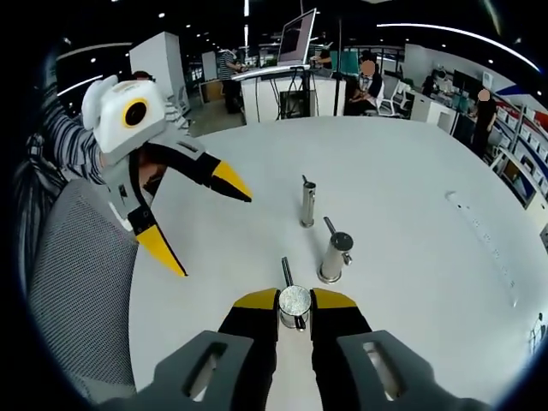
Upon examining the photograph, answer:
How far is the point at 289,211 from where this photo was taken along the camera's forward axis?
0.815ft

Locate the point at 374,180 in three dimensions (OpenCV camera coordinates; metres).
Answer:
(0.160, -0.052, 0.294)

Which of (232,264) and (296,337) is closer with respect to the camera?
(296,337)

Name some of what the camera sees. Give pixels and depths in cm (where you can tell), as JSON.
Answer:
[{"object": "thin wire cotter pin", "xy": [288, 272]}, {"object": "end pin", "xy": [294, 305], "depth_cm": 9.9}]

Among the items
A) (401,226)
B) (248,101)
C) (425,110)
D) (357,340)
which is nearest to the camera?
(357,340)

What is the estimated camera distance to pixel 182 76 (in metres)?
2.901

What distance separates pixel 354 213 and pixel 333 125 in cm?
35.6

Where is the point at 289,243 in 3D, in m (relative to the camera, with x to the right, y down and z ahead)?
(0.005, 0.041, 0.213)

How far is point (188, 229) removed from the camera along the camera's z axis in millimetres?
231

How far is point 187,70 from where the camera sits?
3130 millimetres

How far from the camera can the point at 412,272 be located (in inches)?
6.73

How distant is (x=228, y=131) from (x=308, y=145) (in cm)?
25.7

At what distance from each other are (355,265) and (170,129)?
0.256 metres

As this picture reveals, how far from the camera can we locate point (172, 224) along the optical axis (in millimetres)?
238

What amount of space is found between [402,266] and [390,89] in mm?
2664

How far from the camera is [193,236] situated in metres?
0.223

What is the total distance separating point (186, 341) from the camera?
5.02 inches

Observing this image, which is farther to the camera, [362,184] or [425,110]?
[425,110]
